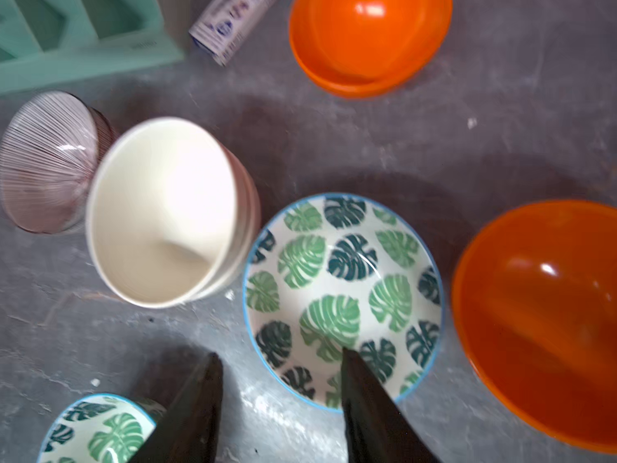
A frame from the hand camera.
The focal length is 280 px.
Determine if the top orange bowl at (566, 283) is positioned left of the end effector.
Nope
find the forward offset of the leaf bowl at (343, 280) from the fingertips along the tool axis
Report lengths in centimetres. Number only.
10.8
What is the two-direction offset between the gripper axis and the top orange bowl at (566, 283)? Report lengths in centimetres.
right by 18.2 and down by 2.9
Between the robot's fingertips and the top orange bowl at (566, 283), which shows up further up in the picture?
The top orange bowl at (566, 283)
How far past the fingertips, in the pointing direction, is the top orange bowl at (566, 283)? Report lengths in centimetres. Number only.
7.7
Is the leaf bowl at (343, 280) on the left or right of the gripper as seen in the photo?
right
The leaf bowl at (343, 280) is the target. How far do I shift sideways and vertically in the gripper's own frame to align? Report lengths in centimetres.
right by 5.0 and down by 5.3
